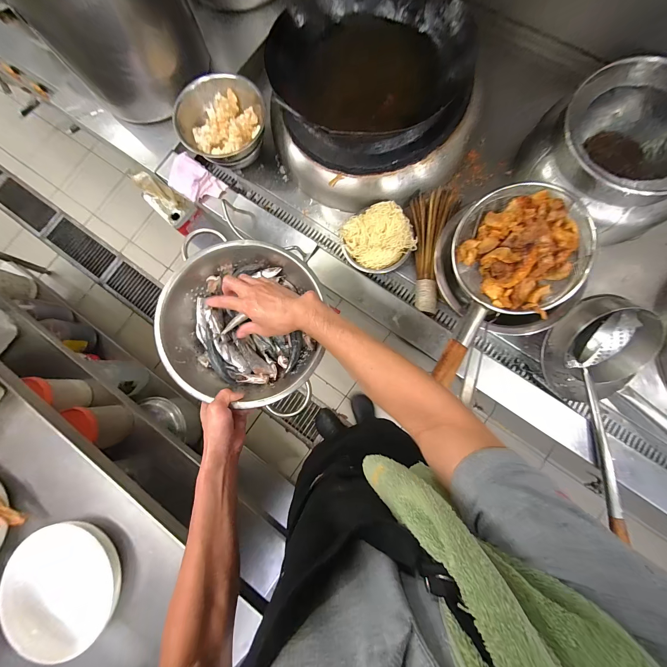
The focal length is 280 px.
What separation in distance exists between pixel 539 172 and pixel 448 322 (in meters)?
0.379

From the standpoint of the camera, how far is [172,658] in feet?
0.985

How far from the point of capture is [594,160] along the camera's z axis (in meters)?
0.572

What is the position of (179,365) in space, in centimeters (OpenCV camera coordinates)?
(-24.2, 5.1, 44.7)

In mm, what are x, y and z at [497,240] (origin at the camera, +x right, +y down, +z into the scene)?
(308, -175, 535)

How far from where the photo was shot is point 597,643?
0.142 m

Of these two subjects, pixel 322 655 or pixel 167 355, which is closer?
pixel 322 655

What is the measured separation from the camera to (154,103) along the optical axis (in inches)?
29.38

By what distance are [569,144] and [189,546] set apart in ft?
3.053

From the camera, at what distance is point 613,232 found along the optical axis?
64.5cm

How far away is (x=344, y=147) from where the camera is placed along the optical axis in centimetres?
64.3

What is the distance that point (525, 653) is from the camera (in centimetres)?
13.6

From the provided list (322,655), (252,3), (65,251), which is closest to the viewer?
(322,655)

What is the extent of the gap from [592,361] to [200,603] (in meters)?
0.825

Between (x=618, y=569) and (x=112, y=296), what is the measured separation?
6.134 feet

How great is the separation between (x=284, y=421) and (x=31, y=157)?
199.9 centimetres

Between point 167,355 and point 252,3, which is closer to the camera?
point 167,355

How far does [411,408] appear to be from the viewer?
0.317m

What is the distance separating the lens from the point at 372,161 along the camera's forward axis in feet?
2.102

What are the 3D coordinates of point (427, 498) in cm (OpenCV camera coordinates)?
(7.5, 13.2, 22.8)

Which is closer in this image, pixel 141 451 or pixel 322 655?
pixel 322 655

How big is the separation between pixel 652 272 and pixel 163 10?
1.257 metres

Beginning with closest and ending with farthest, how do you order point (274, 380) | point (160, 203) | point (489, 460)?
point (489, 460) → point (274, 380) → point (160, 203)
